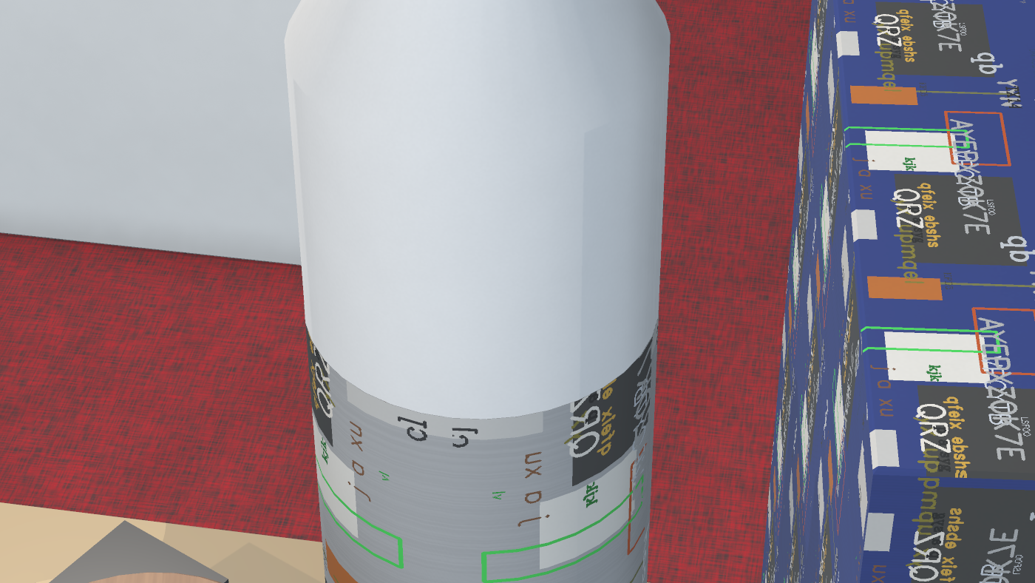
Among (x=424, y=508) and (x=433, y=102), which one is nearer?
(x=433, y=102)

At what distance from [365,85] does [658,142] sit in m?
0.072

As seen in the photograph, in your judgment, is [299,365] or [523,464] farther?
[299,365]

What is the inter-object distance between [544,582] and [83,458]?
44.07 inches

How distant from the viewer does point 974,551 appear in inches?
15.19

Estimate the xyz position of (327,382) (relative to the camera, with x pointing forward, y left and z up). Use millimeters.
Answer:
(585, 46, -22)

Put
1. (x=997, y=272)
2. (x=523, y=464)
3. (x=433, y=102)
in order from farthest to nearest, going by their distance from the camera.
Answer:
(x=523, y=464), (x=433, y=102), (x=997, y=272)

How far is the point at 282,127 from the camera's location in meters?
1.759

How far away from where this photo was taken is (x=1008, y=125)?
448 mm

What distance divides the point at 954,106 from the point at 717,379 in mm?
1294

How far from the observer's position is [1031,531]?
38.2cm

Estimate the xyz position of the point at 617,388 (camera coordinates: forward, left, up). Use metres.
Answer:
(0.579, -0.024, -0.023)

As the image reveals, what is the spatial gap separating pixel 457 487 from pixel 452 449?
12 mm

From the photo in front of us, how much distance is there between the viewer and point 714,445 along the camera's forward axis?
1.687m

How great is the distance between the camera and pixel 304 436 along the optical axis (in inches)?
66.76

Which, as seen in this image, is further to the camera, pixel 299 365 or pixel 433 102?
pixel 299 365

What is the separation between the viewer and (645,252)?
56.4cm

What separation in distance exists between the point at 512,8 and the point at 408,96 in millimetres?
29

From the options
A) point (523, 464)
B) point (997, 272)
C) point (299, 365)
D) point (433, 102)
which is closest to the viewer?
point (997, 272)

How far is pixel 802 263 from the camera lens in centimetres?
54.3

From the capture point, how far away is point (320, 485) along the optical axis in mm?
622

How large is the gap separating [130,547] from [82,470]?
3.266 ft

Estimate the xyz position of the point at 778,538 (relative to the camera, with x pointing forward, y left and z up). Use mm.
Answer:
(593, -64, -61)
